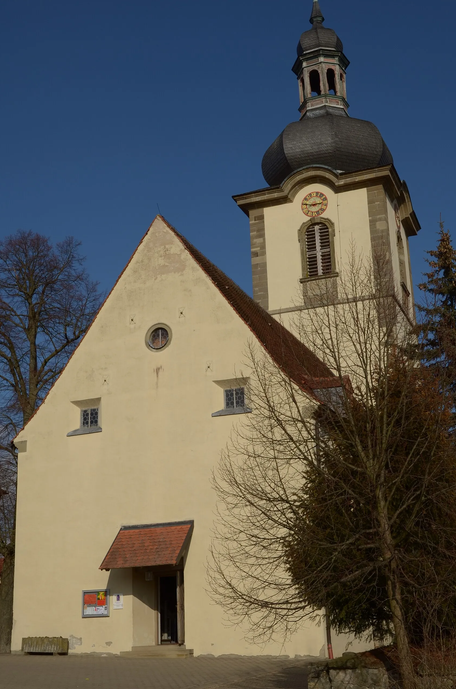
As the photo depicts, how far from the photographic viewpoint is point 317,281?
2799 centimetres

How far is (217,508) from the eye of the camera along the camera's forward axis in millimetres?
19907

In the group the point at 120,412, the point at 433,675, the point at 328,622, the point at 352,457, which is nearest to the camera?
the point at 433,675

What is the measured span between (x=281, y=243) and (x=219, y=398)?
31.3 feet

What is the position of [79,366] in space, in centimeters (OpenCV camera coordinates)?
(-379, 55, 2272)

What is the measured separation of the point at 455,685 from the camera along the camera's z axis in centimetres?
897

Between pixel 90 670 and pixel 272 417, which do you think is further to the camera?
pixel 90 670

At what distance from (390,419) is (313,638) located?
8.55 m

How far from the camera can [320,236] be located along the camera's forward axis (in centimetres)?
2853

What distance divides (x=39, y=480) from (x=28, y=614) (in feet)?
10.5

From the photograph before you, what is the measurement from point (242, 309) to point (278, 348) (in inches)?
115

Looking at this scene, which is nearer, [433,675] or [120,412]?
[433,675]

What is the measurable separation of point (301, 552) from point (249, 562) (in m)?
8.01

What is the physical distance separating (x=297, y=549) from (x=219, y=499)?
9.11 m

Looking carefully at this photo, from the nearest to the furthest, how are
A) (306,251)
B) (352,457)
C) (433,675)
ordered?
(433,675), (352,457), (306,251)

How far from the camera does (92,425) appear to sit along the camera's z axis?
22329mm

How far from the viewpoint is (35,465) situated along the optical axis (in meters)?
22.6

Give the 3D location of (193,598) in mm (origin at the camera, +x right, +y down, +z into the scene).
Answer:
(-750, 5598, 19644)

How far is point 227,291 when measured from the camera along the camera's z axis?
22569 mm

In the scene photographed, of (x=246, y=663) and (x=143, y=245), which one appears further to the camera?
(x=143, y=245)

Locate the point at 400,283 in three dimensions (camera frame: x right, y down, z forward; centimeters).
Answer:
(571, -203, 2928)

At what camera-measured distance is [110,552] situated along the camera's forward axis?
20.1 metres

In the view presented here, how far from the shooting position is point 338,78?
3241 centimetres
